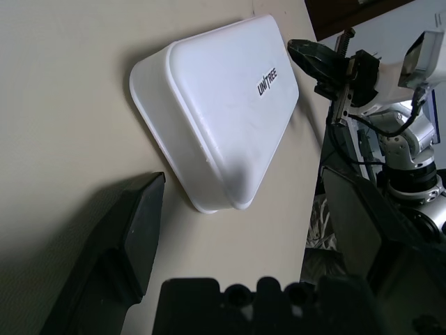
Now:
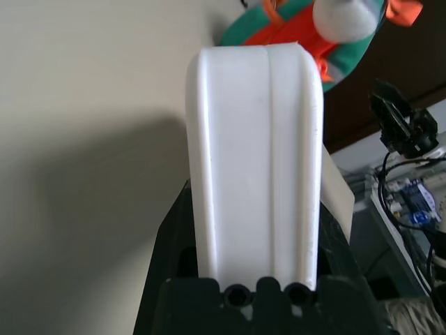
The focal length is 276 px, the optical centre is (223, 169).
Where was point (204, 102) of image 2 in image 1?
moved
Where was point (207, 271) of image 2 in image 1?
moved
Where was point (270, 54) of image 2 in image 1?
moved
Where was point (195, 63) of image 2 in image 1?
moved
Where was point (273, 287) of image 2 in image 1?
on the gripper
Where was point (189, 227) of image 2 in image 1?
on the gripper
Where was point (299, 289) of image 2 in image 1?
on the gripper
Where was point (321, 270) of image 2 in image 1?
on the gripper
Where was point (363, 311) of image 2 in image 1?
on the gripper
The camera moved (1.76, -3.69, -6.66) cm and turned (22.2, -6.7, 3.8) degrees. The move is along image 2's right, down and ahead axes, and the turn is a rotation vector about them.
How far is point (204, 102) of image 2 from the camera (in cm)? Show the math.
Match in image 1: it moved, so can't triangulate
Depth ≈ 6.0 cm
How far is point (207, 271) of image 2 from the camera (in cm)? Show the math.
Match in image 1: it moved, so can't triangulate
Depth ≈ 6.6 cm
